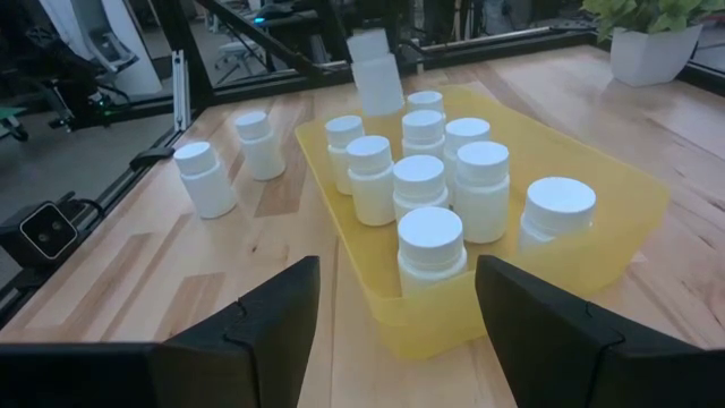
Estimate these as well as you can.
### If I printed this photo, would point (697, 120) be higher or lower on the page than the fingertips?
Point (697, 120) is higher in the photo.

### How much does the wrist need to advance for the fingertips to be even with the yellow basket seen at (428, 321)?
6.4 centimetres forward.

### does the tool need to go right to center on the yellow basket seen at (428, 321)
Yes.

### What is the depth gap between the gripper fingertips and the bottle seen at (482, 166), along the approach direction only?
Approximately 14.8 centimetres.

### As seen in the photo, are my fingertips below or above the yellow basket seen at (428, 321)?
The fingertips appear above the yellow basket seen at (428, 321) in the photo.

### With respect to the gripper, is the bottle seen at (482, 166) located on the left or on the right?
Right, that's it.

